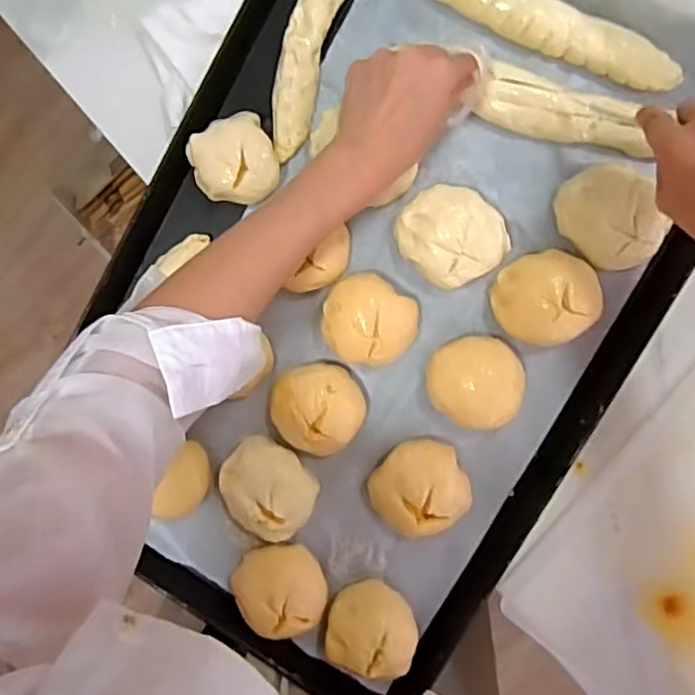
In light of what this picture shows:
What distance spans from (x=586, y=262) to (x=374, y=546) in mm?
287

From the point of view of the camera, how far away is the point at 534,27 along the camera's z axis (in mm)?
475

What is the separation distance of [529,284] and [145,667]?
36.4cm

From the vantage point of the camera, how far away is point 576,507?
53.8 cm

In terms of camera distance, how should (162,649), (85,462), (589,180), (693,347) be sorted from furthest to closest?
(693,347) > (589,180) > (85,462) > (162,649)

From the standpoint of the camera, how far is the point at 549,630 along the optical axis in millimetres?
553

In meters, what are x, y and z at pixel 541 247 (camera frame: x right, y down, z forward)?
(0.152, -0.082, 0.512)

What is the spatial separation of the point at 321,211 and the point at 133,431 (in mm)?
178

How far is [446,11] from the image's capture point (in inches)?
19.33

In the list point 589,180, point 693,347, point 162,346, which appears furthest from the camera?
point 693,347

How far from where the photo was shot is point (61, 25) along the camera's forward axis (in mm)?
520

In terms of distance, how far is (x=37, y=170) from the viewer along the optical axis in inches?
54.95

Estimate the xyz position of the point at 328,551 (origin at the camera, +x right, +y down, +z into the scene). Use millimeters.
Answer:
(-19, 171, 557)

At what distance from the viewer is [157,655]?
242 mm

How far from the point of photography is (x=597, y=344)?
511mm

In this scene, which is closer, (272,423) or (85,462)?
(85,462)

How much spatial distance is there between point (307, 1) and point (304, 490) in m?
0.396

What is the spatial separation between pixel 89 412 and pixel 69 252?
4.362 ft

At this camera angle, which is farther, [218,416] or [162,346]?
[218,416]

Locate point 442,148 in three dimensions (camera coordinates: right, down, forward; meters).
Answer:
(0.075, -0.161, 0.504)

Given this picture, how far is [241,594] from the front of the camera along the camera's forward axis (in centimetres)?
54.5

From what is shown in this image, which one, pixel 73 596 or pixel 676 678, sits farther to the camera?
pixel 676 678

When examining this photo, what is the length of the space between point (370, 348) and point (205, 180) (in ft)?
0.633
